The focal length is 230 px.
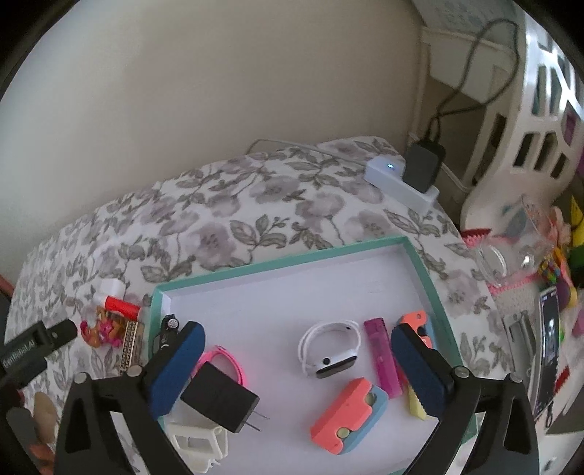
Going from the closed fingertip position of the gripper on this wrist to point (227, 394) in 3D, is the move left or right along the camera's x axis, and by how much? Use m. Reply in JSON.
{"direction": "left", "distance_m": 0.053}

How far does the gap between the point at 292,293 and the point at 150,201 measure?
1.113ft

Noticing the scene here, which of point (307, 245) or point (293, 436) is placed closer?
point (293, 436)

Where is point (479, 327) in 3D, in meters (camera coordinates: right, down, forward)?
(0.214, 0.081, 0.188)

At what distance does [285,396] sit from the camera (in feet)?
0.584

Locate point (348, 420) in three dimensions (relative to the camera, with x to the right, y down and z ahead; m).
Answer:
(0.042, 0.132, 0.144)

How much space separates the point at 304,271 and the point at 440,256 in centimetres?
17.7

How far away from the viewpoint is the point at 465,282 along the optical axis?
0.728 feet

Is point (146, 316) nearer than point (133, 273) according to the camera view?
Yes

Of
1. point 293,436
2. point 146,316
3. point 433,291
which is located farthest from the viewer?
point 146,316

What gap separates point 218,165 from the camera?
0.392 meters

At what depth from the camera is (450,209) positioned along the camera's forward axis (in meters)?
0.354

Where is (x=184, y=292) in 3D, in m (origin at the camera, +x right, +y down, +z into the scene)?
(-0.130, 0.040, 0.238)

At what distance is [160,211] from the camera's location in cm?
33.8

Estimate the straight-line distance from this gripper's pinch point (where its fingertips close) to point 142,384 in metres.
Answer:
0.092

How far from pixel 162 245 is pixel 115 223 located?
19.0 cm

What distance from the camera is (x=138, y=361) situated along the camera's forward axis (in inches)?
7.92

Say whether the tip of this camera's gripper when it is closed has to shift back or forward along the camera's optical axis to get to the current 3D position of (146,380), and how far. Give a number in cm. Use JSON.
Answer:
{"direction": "back", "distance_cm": 7.1}

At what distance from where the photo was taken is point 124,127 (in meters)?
0.307

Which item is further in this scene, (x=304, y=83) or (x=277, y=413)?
(x=304, y=83)

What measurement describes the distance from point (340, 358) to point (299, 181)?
0.267 meters

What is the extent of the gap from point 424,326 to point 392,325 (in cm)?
3.5

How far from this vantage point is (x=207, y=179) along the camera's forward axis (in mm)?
370

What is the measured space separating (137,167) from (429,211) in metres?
0.583

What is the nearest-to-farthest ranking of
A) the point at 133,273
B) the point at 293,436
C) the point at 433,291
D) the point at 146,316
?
1. the point at 293,436
2. the point at 433,291
3. the point at 146,316
4. the point at 133,273

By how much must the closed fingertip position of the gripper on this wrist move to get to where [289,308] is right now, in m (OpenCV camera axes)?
(-0.008, 0.016, 0.097)

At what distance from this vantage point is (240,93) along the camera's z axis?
0.332 m
